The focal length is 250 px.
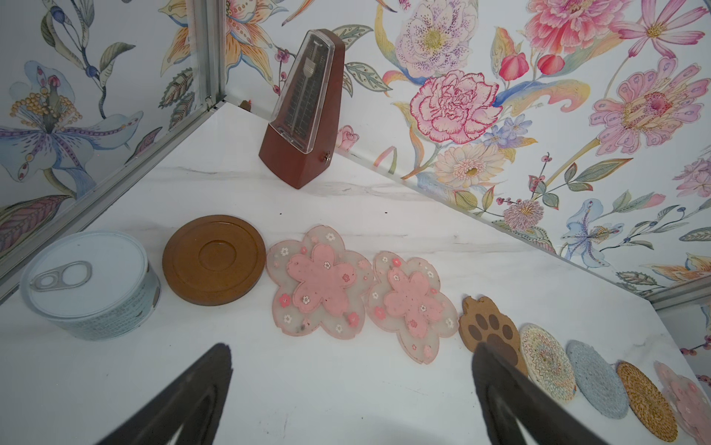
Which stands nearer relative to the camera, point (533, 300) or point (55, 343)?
point (55, 343)

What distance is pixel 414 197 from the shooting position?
1.728ft

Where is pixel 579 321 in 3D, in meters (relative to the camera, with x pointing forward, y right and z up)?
(0.495, 0.453, -0.196)

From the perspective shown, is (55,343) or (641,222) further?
(641,222)

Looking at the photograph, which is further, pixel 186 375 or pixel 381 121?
pixel 381 121

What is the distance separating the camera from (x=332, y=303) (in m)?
0.329

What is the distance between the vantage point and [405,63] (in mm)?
431

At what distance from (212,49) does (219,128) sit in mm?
138

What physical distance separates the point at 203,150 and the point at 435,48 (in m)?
0.406

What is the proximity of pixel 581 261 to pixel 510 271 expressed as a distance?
0.323 m

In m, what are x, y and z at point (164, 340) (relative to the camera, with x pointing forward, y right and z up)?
(0.245, -0.184, -0.114)

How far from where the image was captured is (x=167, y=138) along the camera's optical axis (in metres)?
0.443

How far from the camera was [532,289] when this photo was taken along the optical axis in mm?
497

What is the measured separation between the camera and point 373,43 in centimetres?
42.0

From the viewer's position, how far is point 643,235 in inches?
22.66

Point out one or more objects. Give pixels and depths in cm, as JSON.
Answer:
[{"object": "pale-blue lidded can", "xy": [90, 285], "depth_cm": 20.1}]

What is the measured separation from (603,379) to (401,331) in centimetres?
38.7

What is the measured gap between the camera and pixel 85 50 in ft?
0.908
